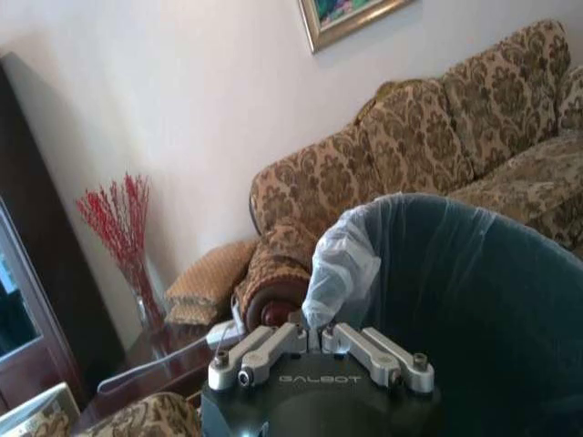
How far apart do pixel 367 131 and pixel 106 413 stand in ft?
5.607

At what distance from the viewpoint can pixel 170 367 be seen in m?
1.383

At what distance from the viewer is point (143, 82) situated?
1.890m

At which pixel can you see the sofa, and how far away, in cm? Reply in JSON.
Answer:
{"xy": [438, 137], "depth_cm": 176.7}

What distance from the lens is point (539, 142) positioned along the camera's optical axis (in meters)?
1.750

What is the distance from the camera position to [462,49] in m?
2.041

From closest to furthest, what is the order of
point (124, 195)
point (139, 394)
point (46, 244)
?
point (139, 394)
point (46, 244)
point (124, 195)

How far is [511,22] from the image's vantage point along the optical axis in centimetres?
205.5

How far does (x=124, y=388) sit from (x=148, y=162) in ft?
3.436

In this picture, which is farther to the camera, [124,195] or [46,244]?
[124,195]

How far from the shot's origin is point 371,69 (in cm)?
201.0

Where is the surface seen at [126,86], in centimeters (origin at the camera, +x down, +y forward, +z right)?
(-64.4, 188.2, -109.2)

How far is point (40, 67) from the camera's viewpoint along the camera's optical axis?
1.828 metres

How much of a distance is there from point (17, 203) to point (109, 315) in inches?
29.08

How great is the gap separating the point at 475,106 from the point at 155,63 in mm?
1989

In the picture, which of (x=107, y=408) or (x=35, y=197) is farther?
(x=35, y=197)

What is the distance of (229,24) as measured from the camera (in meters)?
1.903

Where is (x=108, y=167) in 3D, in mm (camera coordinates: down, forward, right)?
(-260, 1923, -1230)
